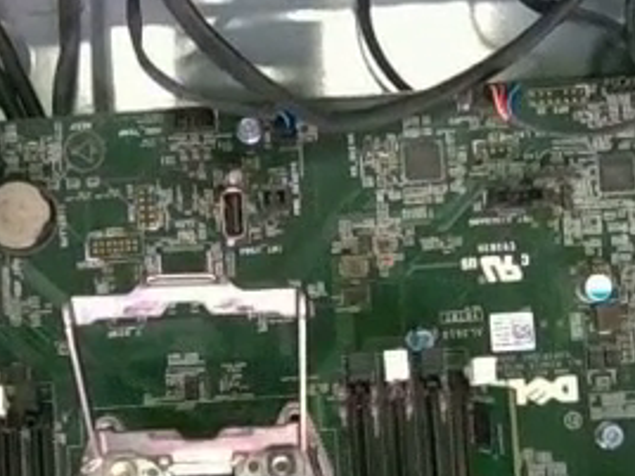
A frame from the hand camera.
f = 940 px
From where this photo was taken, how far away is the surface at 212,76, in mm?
301mm
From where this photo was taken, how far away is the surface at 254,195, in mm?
284mm
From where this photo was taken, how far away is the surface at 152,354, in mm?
277mm
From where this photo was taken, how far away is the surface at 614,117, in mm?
293mm
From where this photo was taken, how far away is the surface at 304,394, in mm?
249mm
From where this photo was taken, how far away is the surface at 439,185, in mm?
288mm
